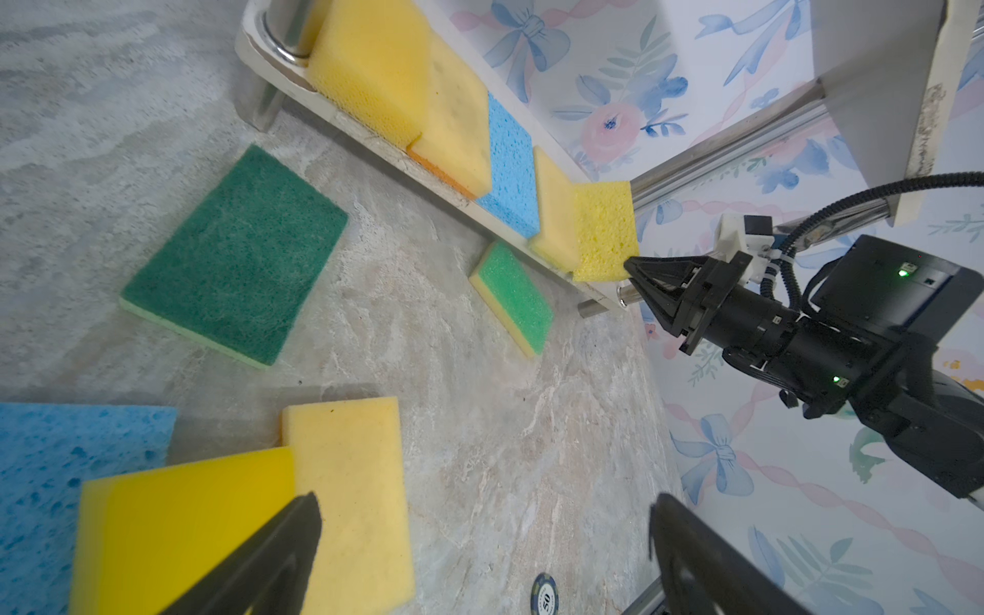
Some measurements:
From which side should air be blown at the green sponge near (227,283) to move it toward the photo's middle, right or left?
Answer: left
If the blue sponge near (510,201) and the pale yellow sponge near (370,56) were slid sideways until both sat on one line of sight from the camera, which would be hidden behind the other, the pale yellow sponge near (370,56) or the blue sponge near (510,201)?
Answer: the blue sponge
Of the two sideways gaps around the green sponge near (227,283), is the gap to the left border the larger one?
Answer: no
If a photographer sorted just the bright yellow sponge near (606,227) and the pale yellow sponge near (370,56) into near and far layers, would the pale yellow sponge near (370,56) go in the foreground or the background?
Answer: the foreground
